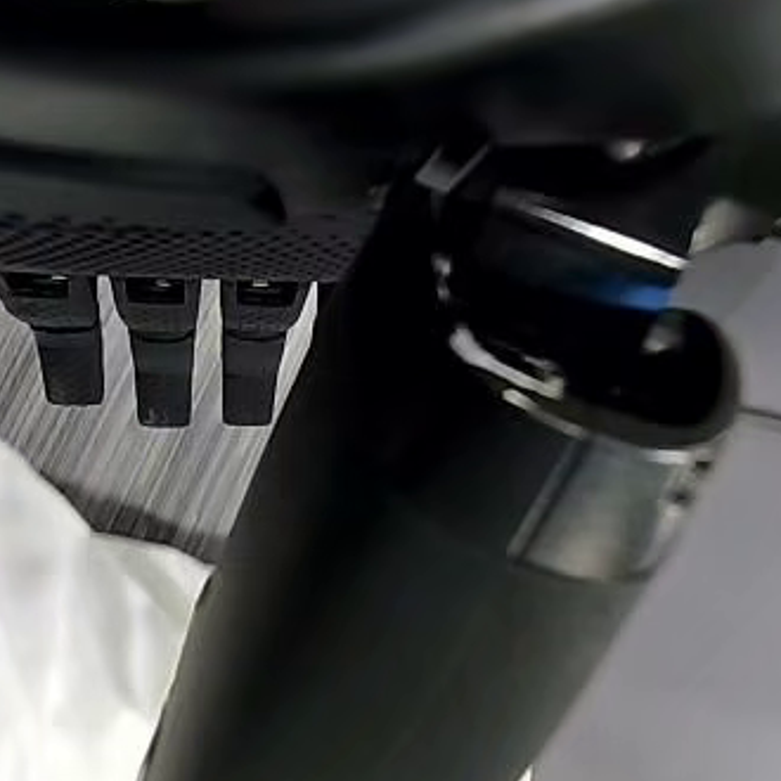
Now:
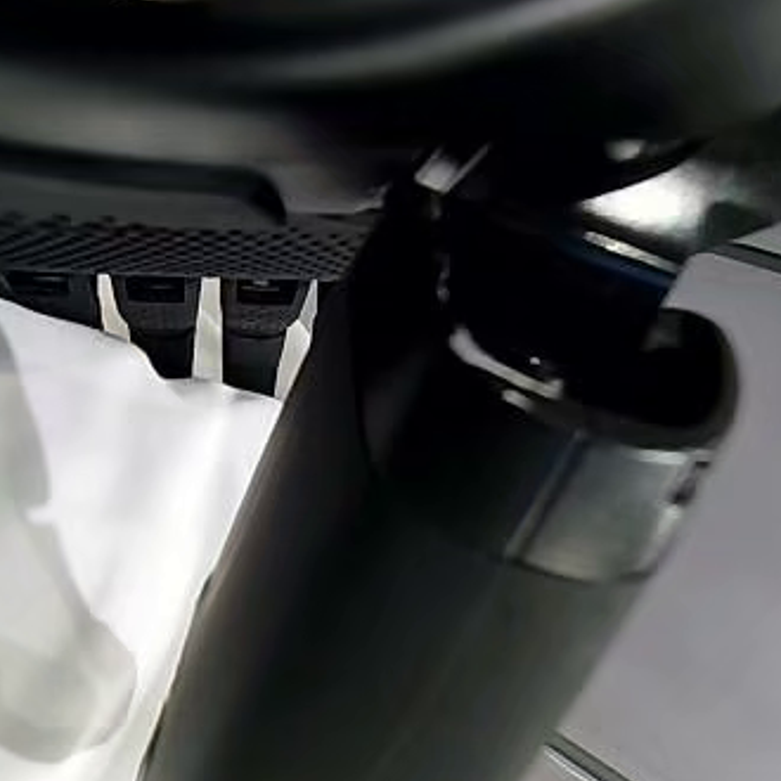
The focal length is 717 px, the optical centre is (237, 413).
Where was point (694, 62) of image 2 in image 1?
on the gripper
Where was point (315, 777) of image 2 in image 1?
on the gripper
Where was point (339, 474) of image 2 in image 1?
on the gripper
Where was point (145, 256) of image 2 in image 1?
on the gripper
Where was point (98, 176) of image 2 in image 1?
on the gripper
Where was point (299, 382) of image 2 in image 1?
on the gripper
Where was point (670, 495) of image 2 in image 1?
on the gripper
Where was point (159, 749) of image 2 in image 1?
on the gripper
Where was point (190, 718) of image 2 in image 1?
on the gripper
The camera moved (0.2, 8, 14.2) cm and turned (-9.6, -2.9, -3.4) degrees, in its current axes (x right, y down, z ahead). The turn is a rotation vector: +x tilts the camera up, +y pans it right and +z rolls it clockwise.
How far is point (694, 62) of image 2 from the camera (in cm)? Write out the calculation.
Match in image 1: it moves with the camera, so can't triangulate
Estimated depth ≈ 5.2 cm
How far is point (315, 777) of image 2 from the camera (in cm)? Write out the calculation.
Match in image 1: it moves with the camera, so can't triangulate
Estimated depth ≈ 6.8 cm
